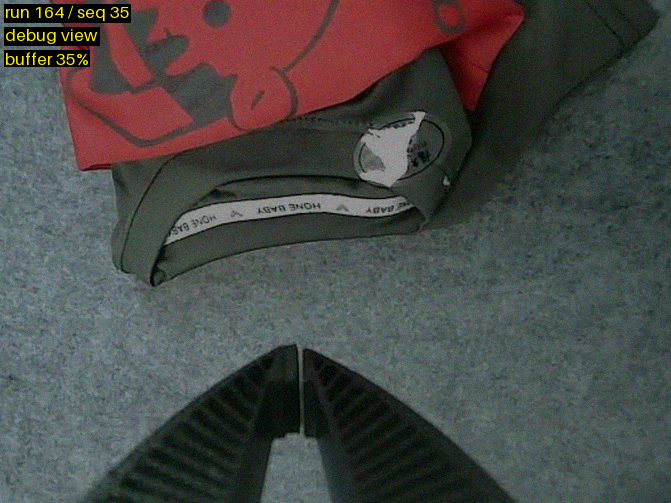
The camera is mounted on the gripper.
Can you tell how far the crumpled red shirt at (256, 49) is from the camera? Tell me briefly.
Close to 198 mm.
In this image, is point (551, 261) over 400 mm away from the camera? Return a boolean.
false
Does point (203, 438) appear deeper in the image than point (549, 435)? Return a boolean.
false
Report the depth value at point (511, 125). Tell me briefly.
Somewhere near 230 mm.
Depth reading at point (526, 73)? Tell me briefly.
Around 227 mm.
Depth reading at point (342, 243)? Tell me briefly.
259 mm, roughly.
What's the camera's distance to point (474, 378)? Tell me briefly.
Around 255 mm.
